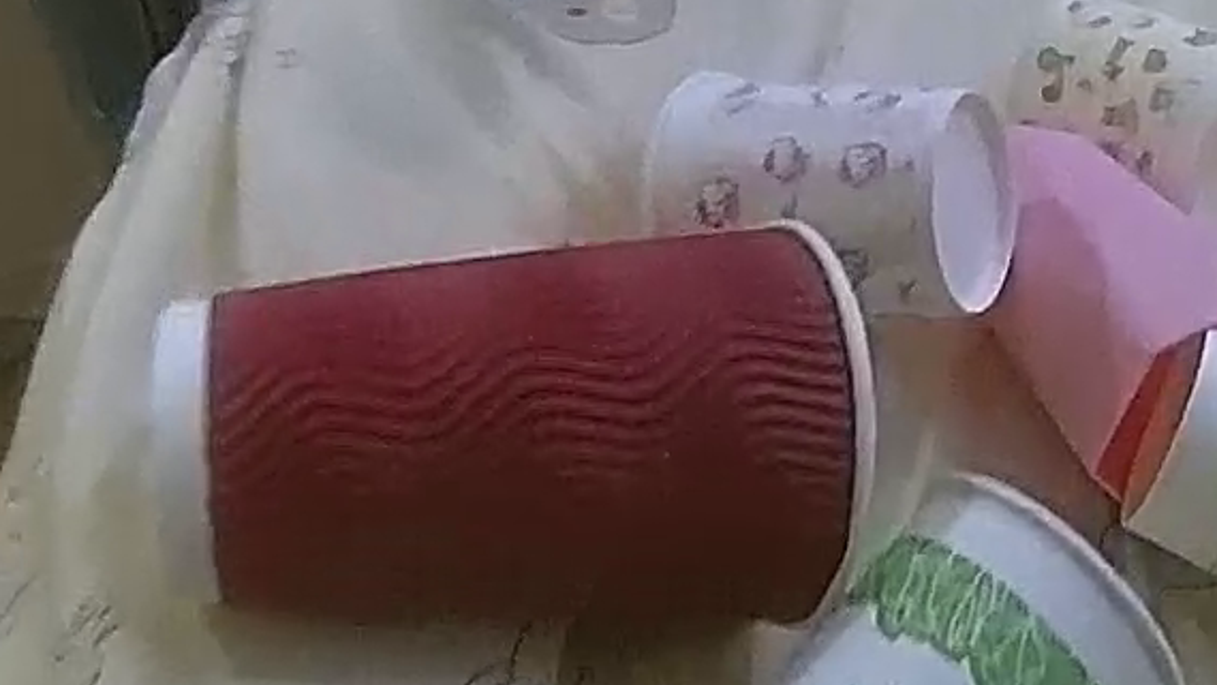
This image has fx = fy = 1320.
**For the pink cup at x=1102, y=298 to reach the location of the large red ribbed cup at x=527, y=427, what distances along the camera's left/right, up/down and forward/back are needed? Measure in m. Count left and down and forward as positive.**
(0.12, 0.04, -0.07)

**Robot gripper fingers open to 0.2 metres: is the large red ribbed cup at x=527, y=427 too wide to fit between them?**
nope

